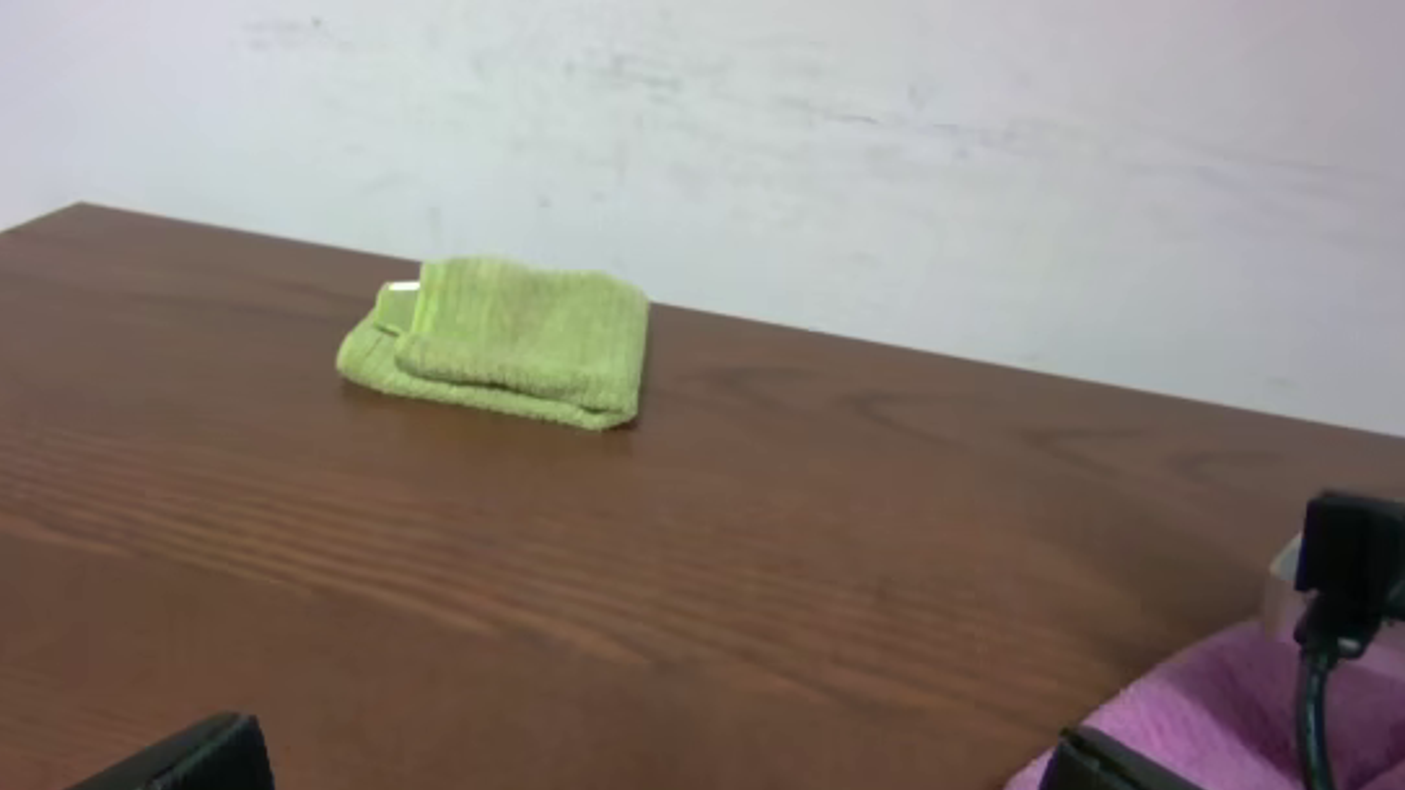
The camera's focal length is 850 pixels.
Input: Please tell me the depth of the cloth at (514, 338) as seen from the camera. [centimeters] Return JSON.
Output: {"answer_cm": 48.2}
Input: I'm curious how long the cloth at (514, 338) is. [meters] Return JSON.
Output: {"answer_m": 0.159}
